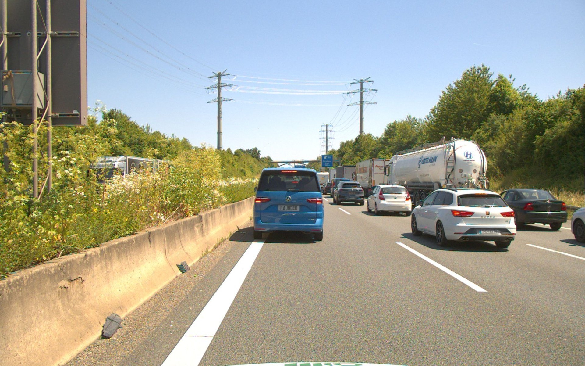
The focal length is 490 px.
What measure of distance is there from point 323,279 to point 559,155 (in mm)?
34552

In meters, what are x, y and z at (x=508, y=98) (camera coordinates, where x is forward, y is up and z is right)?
(58.36, 9.27, 25.09)

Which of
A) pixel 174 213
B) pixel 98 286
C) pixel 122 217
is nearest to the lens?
pixel 98 286

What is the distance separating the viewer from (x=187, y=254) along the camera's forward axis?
346 inches

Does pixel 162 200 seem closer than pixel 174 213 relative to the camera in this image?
Yes

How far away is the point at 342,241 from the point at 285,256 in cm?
348

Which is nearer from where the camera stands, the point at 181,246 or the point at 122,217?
the point at 122,217

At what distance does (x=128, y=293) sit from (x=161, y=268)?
1443 millimetres

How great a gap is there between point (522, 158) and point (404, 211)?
1057 inches

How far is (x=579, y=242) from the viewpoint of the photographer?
13.7 meters

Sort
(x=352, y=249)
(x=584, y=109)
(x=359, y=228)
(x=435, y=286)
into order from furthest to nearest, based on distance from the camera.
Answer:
(x=584, y=109), (x=359, y=228), (x=352, y=249), (x=435, y=286)

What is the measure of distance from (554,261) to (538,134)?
121 feet

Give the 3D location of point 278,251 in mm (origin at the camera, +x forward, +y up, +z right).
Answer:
(11055, -1527, -431)

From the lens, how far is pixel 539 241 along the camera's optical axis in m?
13.6

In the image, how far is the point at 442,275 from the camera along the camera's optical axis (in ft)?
27.5

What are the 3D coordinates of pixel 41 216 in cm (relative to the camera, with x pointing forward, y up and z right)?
(453, -32, -235)

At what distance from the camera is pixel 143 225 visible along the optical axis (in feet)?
22.3

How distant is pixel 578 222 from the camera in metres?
14.0

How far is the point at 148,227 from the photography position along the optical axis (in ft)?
25.3

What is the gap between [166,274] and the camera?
7.19 m

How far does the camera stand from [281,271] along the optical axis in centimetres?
840

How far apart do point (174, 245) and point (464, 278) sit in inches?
191

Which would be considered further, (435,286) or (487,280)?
(487,280)
